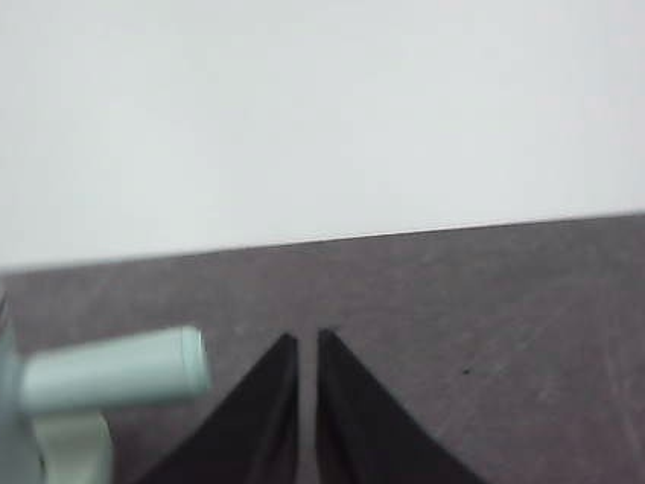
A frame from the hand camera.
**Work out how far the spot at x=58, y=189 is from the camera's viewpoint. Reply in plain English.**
It's about 76.9 cm away.

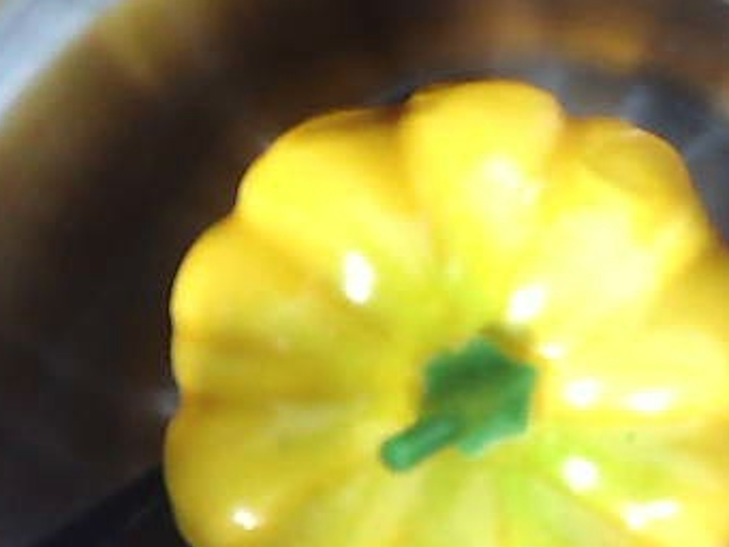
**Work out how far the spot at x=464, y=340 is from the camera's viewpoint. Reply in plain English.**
It's about 10.5 cm away.

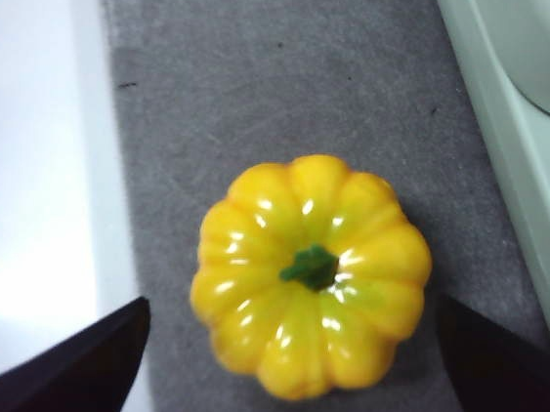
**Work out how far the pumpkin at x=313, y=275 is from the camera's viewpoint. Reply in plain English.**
It's about 12.8 cm away.

